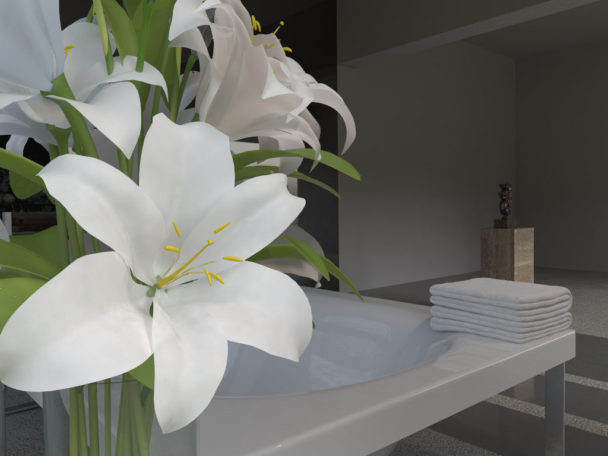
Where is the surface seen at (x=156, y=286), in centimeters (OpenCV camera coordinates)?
(-11, 5, 40)

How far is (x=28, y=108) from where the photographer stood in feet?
1.42

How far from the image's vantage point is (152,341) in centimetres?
31

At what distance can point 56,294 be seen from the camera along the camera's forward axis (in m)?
0.28

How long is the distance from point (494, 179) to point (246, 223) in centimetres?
747

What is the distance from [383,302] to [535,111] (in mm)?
6437

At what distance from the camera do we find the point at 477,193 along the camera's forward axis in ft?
23.1

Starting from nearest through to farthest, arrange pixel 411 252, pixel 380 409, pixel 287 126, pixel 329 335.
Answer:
pixel 287 126 < pixel 380 409 < pixel 329 335 < pixel 411 252

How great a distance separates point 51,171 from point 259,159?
0.19 m

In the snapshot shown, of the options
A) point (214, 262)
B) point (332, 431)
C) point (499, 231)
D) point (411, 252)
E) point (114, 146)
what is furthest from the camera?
point (411, 252)

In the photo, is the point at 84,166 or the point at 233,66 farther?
the point at 233,66

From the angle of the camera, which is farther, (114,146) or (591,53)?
(591,53)

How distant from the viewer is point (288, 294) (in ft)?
1.25

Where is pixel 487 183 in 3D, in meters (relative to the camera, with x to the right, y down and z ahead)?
(2.51, -0.54, 7.20)

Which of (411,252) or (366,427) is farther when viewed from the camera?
(411,252)

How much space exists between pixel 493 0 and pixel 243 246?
428cm

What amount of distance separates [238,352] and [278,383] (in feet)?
1.12

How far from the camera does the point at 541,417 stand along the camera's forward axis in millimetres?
2192

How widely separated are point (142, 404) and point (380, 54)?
4900 millimetres

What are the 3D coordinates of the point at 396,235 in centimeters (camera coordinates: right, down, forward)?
(104, 14, 593)

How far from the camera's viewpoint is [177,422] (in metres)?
0.31

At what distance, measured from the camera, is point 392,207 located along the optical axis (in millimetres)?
5881

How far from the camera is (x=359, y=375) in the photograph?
193 centimetres
